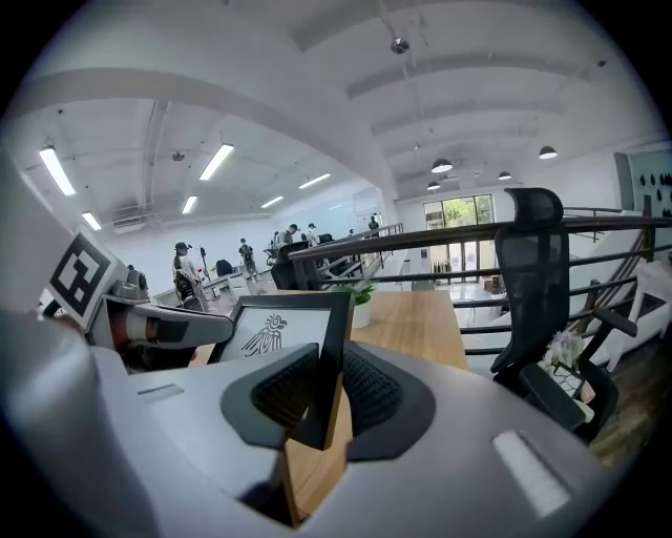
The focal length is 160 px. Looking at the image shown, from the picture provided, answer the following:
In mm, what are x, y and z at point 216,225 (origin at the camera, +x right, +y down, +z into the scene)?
(-4517, -1568, 5133)

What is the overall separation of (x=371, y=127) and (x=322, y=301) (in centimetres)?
483.0

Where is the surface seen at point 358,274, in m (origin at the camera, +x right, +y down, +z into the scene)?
(0.344, 0.123, 2.325)

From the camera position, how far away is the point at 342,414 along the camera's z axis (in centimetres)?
25.9

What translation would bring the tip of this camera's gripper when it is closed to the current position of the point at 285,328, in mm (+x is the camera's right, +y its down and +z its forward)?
(-39, 4, 30)

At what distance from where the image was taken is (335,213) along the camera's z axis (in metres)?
5.628

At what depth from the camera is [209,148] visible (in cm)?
242.6

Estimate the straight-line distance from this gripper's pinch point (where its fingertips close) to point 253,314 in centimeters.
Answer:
10.1

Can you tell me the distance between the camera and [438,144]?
3.772 metres

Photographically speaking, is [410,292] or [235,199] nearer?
[410,292]

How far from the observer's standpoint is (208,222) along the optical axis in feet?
15.910

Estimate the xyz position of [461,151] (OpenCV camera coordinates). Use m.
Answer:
(4.460, -4.059, 3.981)

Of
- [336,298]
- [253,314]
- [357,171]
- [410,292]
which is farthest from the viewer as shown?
[357,171]

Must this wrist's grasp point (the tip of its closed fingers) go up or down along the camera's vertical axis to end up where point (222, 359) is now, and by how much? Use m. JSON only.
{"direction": "down", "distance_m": 0.042}

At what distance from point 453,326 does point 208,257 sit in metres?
6.735

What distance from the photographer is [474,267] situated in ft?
18.665

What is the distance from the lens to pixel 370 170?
2996 mm

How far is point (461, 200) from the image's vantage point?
5.231 metres

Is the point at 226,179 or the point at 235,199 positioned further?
the point at 235,199

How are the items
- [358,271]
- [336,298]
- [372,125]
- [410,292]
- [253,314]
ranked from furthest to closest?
[372,125], [358,271], [410,292], [253,314], [336,298]

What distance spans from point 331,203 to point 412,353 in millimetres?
5878

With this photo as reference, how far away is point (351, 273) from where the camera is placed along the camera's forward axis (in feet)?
7.231

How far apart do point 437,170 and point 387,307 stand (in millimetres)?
4130

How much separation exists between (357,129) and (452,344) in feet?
12.206

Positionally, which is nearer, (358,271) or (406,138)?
(358,271)

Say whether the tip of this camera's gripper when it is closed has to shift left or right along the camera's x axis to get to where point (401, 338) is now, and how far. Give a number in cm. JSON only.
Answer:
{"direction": "right", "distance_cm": 20.3}

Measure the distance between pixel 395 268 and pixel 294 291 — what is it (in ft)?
10.494
